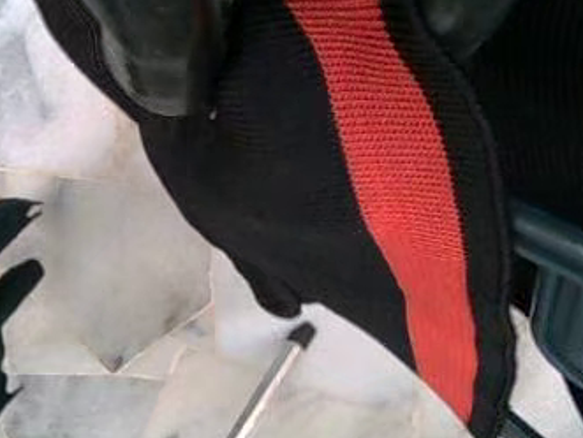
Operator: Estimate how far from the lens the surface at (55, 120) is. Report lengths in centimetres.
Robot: That's 86.4cm.
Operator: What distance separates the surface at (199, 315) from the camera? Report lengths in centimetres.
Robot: Maybe 98.6cm.
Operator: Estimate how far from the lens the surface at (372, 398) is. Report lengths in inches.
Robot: The camera is 40.6in from the surface at (372, 398).
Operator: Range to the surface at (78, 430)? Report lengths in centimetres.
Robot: 110.3cm or so.
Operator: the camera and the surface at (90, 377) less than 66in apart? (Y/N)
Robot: Y.
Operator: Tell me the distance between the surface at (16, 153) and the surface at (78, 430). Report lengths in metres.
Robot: That's roughly 0.467m.
